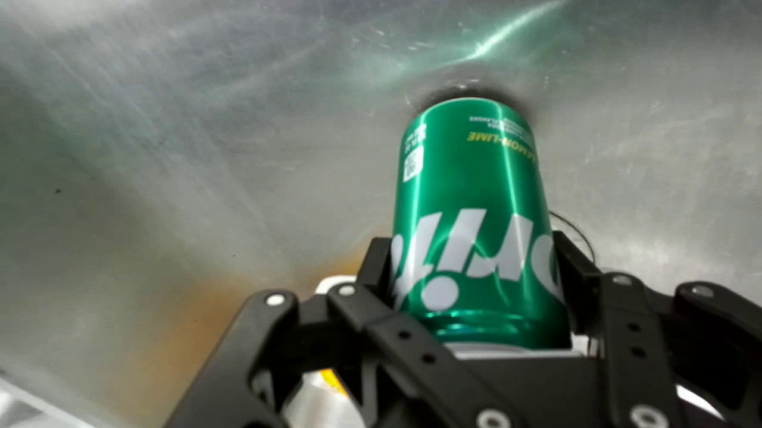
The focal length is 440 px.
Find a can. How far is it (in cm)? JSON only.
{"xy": [470, 178], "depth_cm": 13.2}
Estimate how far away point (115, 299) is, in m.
0.212
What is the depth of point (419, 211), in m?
0.132
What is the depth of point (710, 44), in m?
0.137
